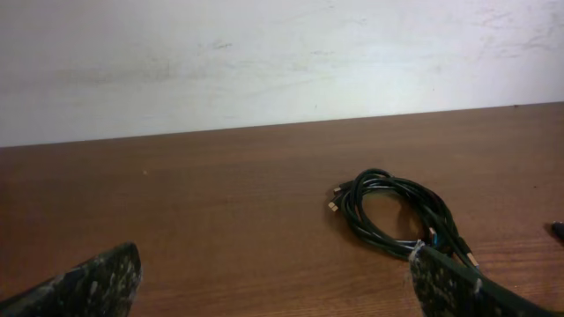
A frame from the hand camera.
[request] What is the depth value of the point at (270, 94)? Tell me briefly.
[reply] Maybe 60.2 cm.
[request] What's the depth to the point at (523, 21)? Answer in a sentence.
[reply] It's about 58.0 cm away.
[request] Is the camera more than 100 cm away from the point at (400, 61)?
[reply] no
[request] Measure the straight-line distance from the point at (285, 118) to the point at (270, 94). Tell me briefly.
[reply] 6.3 cm
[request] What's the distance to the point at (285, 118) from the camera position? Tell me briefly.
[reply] About 63.1 cm from the camera.
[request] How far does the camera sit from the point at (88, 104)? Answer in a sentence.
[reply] That's 57.1 cm.
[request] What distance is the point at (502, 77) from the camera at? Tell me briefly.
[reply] 63.6 cm or so.
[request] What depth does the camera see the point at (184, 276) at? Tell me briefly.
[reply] 29.7 cm, roughly.
